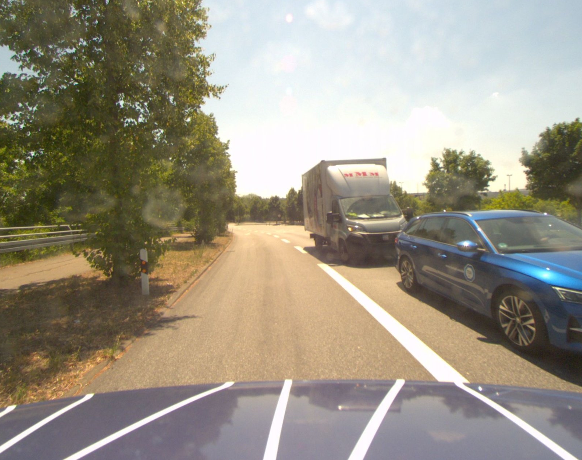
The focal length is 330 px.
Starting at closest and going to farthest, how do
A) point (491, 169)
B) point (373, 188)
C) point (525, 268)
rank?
point (525, 268) < point (373, 188) < point (491, 169)

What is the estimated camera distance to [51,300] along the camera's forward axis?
6313 millimetres

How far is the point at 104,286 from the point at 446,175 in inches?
1418

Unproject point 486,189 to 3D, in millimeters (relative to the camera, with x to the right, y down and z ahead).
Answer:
(20187, -4264, 34178)

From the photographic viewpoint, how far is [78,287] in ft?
24.1

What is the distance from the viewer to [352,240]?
9232 millimetres

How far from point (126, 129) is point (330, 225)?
5.95 m

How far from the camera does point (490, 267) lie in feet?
12.9

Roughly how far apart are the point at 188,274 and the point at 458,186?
38.0 meters

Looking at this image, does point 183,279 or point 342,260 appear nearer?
point 183,279

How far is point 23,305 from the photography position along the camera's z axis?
602 centimetres

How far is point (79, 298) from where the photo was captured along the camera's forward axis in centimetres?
645

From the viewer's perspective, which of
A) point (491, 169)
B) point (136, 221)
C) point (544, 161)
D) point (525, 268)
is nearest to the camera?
point (525, 268)

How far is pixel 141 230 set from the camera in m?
6.88

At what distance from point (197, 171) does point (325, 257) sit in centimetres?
942

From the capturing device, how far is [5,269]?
9869 mm

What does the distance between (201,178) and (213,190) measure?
0.90 meters

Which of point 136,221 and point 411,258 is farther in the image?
point 136,221

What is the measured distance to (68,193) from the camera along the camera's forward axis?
15447 mm

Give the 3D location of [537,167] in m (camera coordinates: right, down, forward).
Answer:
(19.93, -5.09, 26.69)

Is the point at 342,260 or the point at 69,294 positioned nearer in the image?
the point at 69,294

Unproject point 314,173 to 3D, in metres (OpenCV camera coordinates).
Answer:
(0.87, -2.11, 12.22)

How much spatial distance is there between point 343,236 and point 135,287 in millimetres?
5541
